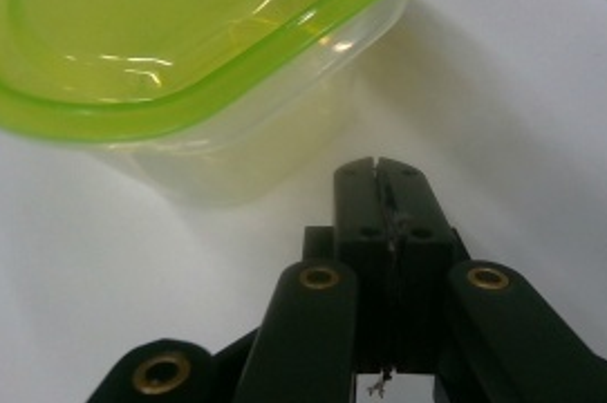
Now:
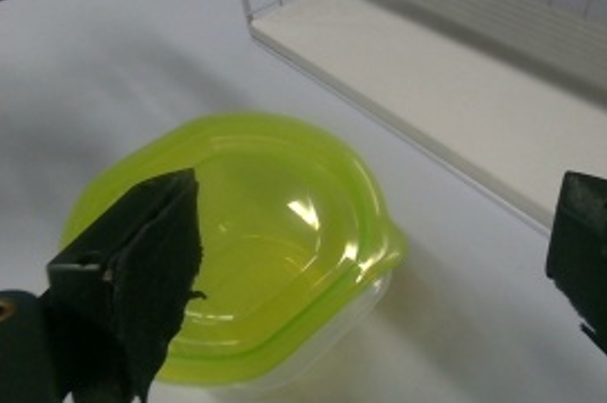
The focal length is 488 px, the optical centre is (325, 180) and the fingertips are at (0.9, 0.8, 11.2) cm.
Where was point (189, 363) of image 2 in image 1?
[71, 113]
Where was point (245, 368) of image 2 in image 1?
[166, 118]
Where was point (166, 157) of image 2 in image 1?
out of view
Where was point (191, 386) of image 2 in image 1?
[76, 144]
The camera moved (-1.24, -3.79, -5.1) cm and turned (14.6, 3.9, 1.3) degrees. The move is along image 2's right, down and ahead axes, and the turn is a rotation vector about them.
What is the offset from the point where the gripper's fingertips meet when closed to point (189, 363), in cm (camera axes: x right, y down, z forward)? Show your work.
Same point in image 1: (71, 113)
Lens distortion: small
Corrected for the turn = (71, 113) rotated by (-14.6, -3.9, -1.3) degrees = (27, 244)
Disparity in x = 27 − 189 = -162 px
Pixels from centre = 27 − 325 = -298 px
Depth = (focal length × move right − pixels from centre × move ahead) / disparity = (488 × (-1.24) − (-298) × (-5.1)) / (-162) = (-605.12 − 1519.8) / (-162) = -2124.92 / (-162) = 13.1 cm
Right of the camera = (x − centre x) × depth / focal length = (189 − 325) × 13.1 / 488 = -3.7 cm
Down from the camera = (y − centre y) × depth / focal length = (363 − 180) × 13.1 / 488 = 4.9 cm
Offset = (right, down, depth) − fingertips = (-3.7, 4.9, 13.1) − (0.9, 0.8, 11.2) = (-4.6, 4.1, 1.9) cm
Between the fingers? no
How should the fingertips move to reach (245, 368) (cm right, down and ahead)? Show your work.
Same point in image 1: (166, 118)
Lens distortion: small
Corrected for the turn = (166, 118) rotated by (-14.6, -3.9, -1.3) degrees = (128, 247)
Disparity in y = 247 − 368 = -121 px
Pixels from centre = 247 − 180 = 67 px
Depth = (focal length × move down − pixels from centre × move ahead) / disparity = (488 × (-3.79) − 67 × (-5.1)) / (-121) = (-1849.52 − (-341.7)) / (-121) = -1507.82 / (-121) = 12.5 cm
Right of the camera = (x − centre x) × depth / focal length = (245 − 325) × 12.5 / 488 = -2.0 cm
Down from the camera = (y − centre y) × depth / focal length = (368 − 180) × 12.5 / 488 = 4.8 cm
Offset = (right, down, depth) − fingertips = (-2.0, 4.8, 12.5) − (0.9, 0.8, 11.2) = (-2.9, 4.0, 1.3) cm
Between the fingers? no
